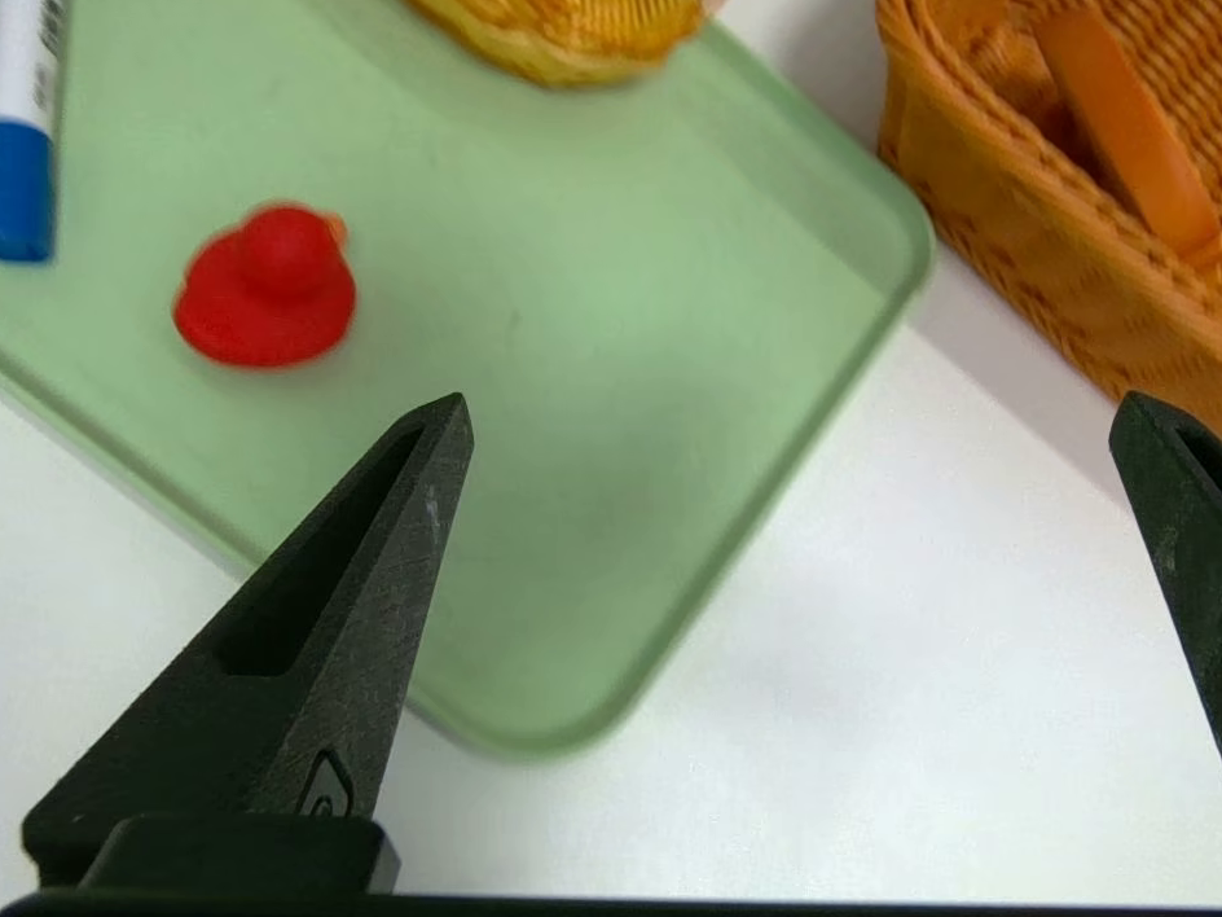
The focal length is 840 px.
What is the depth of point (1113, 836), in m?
0.305
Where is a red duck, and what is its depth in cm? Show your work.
Pixel: (266, 286)
Edges: (175, 324), (346, 264)
Apparent span = sqrt((346 - 175)^2 + (324 - 264)^2) = 181 px
Real span: about 4.8 cm
Depth = focal length * real span / apparent span = 840 * 4.8 / 181 = 22.3 cm
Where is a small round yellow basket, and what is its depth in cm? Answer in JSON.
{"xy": [561, 25], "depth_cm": 30.7}
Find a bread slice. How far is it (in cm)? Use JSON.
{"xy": [1128, 126], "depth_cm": 26.9}
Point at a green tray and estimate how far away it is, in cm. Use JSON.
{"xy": [606, 320], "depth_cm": 29.7}
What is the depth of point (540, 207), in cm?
30.1
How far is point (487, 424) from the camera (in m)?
0.273
